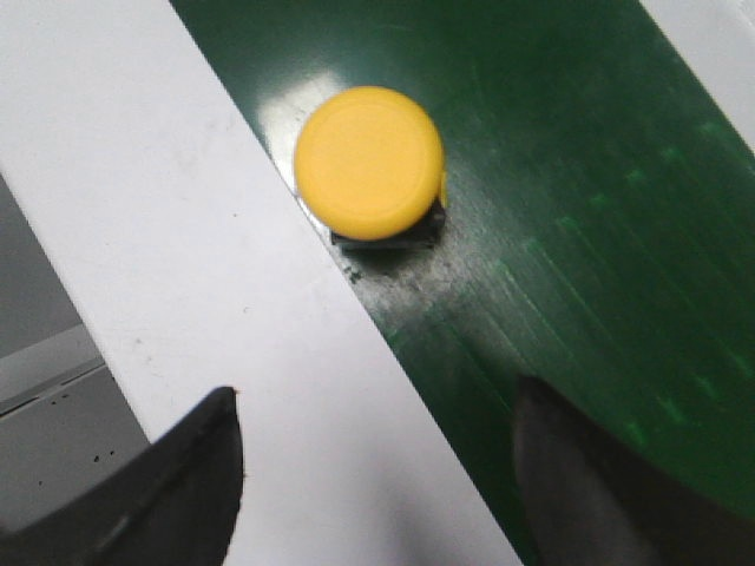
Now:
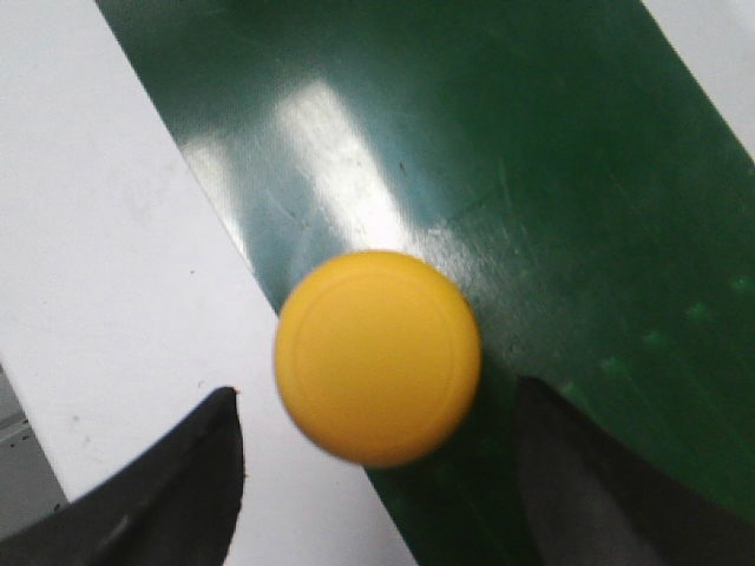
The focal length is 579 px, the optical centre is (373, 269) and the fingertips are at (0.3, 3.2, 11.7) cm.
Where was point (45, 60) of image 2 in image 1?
[102, 33]
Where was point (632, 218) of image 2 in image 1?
[580, 103]
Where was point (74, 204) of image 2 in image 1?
[131, 159]
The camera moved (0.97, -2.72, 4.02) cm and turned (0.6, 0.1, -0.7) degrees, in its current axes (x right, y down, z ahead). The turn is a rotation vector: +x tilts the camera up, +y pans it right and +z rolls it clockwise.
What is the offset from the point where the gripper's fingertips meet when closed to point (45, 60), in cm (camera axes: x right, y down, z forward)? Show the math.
In image 1: (102, 33)
Lens distortion: small
With the camera's turn undone = (102, 33) rotated by (-0.6, -0.1, 0.7) degrees = (105, 37)
Disparity in x = 105 − 45 = 60 px
Pixels from centre = 105 − 373 = -268 px
Depth = (focal length × move right − pixels from centre × move ahead) / disparity = (579 × 0.97 − (-268) × 4.02) / 60 = (561.63 − (-1077.36)) / 60 = 1638.99 / 60 = 27.3 cm
Right of the camera ≈ -15.3 cm
Down from the camera ≈ -9.7 cm
Offset = (right, down, depth) − fingertips = (-15.3, -9.7, 27.3) − (0.3, 3.2, 11.7) = (-15.6, -12.9, 15.6) cm
Would the fingertips close on that exact spot? no
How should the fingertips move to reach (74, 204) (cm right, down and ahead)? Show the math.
In image 1: (131, 159)
Lens distortion: small
With the camera's turn undone = (131, 159) rotated by (-0.6, -0.1, 0.7) degrees = (132, 162)
Disparity in x = 132 − 74 = 58 px
Pixels from centre = 132 − 373 = -241 px
Depth = (focal length × move right − pixels from centre × move ahead) / disparity = (579 × 0.97 − (-241) × 4.02) / 58 = (561.63 − (-968.82)) / 58 = 1530.45 / 58 = 26.4 cm
Right of the camera = (x − centre x) × depth / focal length = (74 − 373) × 26.4 / 579 = -13.6 cm
Down from the camera = (y − centre y) × depth / focal length = (204 − 269) × 26.4 / 579 = -3.0 cm
Offset = (right, down, depth) − fingertips = (-13.6, -3.0, 26.4) − (0.3, 3.2, 11.7) = (-13.9, -6.2, 14.7) cm
Would the fingertips close on that exact spot? no
